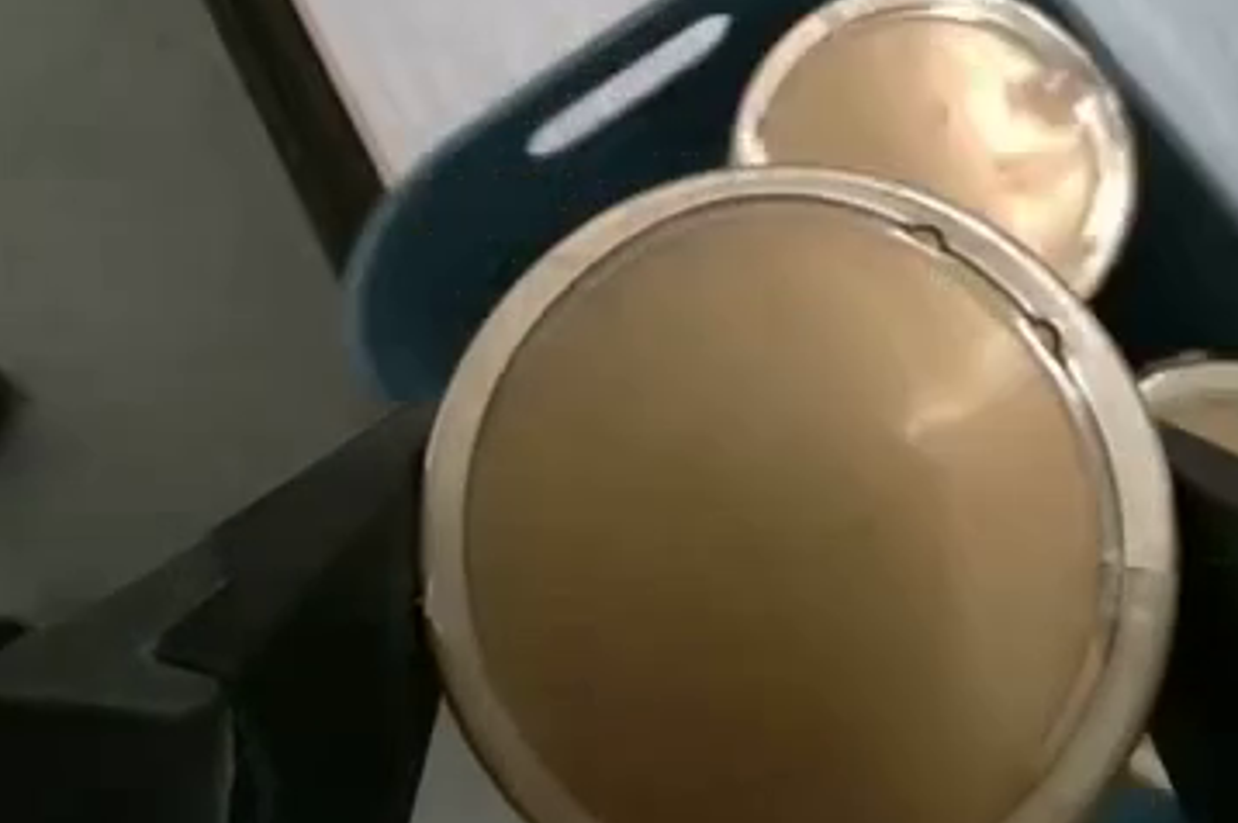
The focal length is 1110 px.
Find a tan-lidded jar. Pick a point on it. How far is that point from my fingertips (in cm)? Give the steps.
Where the fingertips would meet: at (779, 441), depth ≈ 10.9 cm
Tan-lidded jar: at (804, 520), depth ≈ 8.5 cm
Ahead = object depth − fingertip depth = 8.5 − 10.9 = -2.4 cm
Right of the fingertips ≈ 0.0 cm
Down from the fingertips ≈ 0.2 cm
Distance = √(ahead² + right² + down²) = √((-2.4)² + 0.0² + 0.2²) = 2.4 cm
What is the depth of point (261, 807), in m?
0.064
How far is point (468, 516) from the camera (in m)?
0.087
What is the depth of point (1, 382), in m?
1.226
